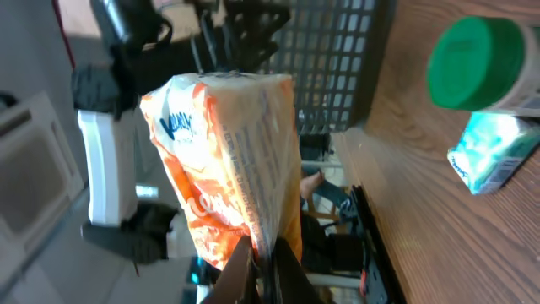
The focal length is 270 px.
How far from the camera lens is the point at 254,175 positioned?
0.080 m

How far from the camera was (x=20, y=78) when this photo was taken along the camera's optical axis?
2.474m

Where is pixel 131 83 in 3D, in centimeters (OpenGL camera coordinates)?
(-18.0, 8.9, -35.9)

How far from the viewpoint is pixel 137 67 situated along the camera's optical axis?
34.9 cm

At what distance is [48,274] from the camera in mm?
2367

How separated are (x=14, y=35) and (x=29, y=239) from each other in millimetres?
1782

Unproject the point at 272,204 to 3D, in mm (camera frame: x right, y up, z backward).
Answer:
(2, -17, -85)

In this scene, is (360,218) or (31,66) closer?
(360,218)

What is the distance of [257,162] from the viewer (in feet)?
0.264

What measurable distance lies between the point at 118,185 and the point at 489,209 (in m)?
0.453

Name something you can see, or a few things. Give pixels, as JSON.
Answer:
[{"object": "orange packet", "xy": [224, 160]}]

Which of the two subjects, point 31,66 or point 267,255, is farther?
point 31,66

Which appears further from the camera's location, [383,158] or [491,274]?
[383,158]

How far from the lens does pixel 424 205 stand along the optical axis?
0.344 metres

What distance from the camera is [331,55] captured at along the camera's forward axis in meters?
0.513

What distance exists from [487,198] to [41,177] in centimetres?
281.5

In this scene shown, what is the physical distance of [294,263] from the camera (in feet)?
0.236

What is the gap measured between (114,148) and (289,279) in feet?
1.275
